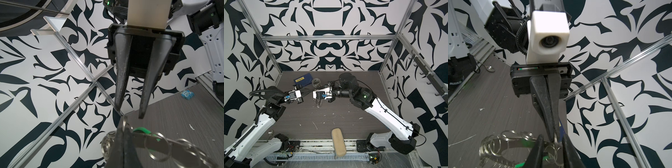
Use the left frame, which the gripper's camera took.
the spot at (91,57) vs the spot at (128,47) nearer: the spot at (128,47)
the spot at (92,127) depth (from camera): 74.4 centimetres
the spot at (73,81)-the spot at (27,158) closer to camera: the spot at (27,158)
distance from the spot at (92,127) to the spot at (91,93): 26.6 centimetres
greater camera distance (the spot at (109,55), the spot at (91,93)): the spot at (91,93)
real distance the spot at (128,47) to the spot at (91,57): 80.1 centimetres
